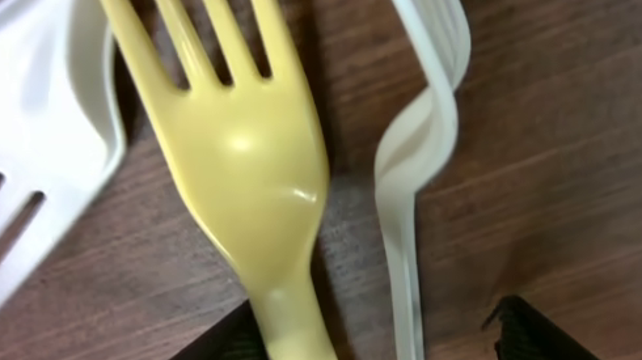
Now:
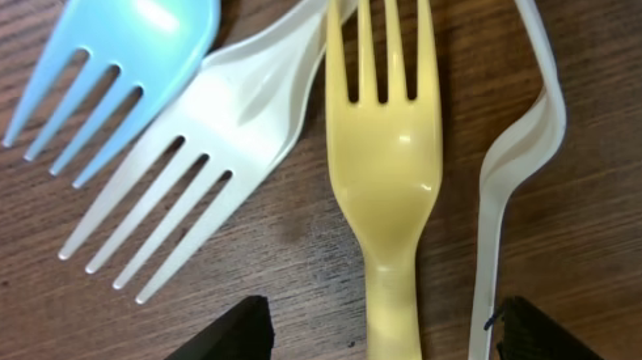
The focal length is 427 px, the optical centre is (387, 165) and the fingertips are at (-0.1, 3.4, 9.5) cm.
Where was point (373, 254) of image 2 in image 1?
[255, 280]
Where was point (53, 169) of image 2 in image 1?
out of view
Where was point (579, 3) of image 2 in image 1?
out of view
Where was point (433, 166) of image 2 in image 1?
[313, 168]
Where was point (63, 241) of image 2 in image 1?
out of view
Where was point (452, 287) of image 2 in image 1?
[372, 296]
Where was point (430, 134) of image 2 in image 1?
[301, 125]
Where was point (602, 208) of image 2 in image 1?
[544, 197]
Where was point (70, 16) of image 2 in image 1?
out of view
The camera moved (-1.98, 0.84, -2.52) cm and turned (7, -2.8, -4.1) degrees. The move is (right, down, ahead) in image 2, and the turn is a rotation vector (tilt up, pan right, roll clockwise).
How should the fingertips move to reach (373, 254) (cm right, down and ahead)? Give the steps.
In image 1: (255, 280)
Lens distortion: small
Without the rotation = (255, 280) rotated by (-7, 2.8, 4.1) degrees = (263, 327)
Parallax in x = 263 - 373 = -110 px
Pixels from centre = 263 - 387 = -124 px
Depth = (focal length × move right - pixels from centre × move ahead) / parallax = (427 × (-1.98) - (-124) × (-2.52)) / (-110) = (-845.46 - 312.48) / (-110) = -1157.94 / (-110) = 10.5 cm
Right of the camera = (x - centre x) × depth / focal length = (373 - 387) × 10.5 / 427 = -0.3 cm
Down from the camera = (y - centre y) × depth / focal length = (254 - 165) × 10.5 / 427 = 2.2 cm
From the fingertips = (right, down, depth) - fingertips = (-0.3, 2.2, 10.5) - (-0.1, 3.4, 9.5) = (-0.2, -1.2, 1.0) cm
Would the fingertips close on that exact spot? maybe
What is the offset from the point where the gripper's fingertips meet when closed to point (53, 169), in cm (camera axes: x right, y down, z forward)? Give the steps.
In image 1: out of view, so can't triangulate
Depth by eye ≈ 10.4 cm
Right of the camera ≈ -8.3 cm
Down from the camera ≈ 0.1 cm
From the fingertips = (right, down, depth) - fingertips = (-8.3, 0.1, 10.4) - (-0.1, 3.4, 9.5) = (-8.2, -3.3, 0.9) cm
Would the fingertips close on that exact spot? no
